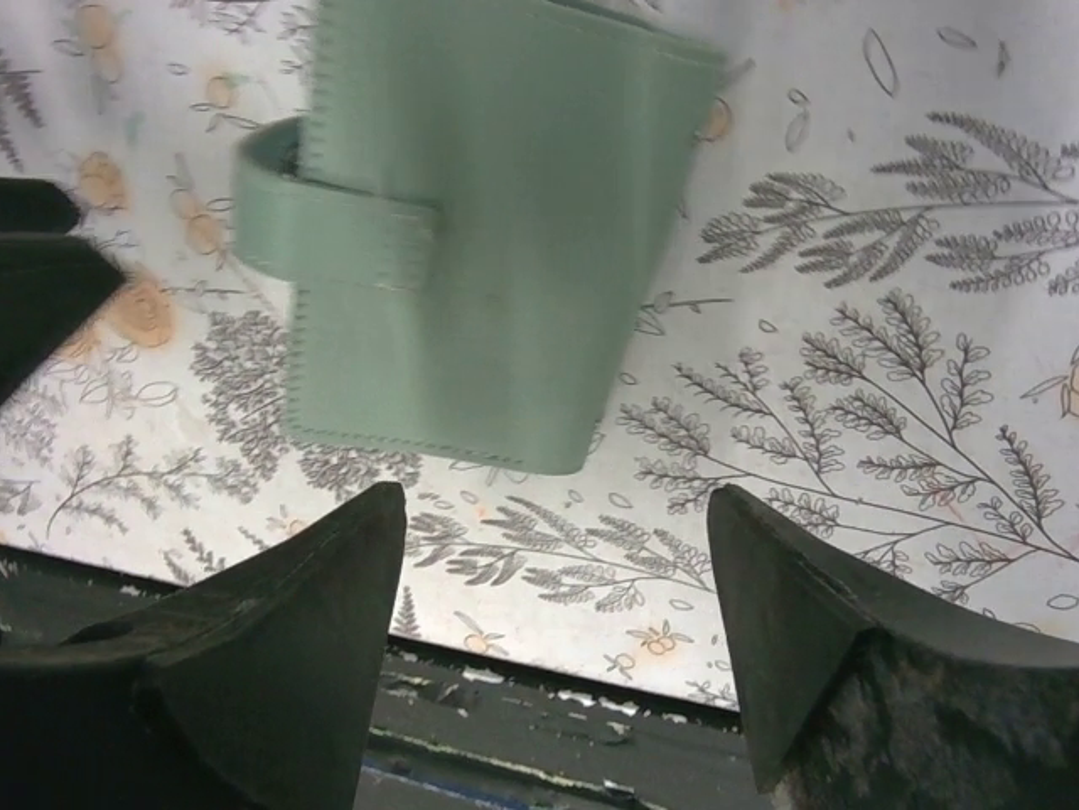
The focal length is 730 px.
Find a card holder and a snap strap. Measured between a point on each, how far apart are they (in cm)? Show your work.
Card holder: pixel (456, 203), depth ~ 14.9 cm
Snap strap: pixel (322, 232), depth ~ 14.7 cm
Difference across the image ~ 2.7 cm
Depth difference = 14.9 - 14.7 = 0.2 cm
Straight-line distance = sqrt(difference across the image**2 + depth difference**2) = sqrt(2.7**2 + 0.2**2) = 2.7 cm
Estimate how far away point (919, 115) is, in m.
0.146
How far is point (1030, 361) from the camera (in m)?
0.157
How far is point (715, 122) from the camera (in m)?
0.159
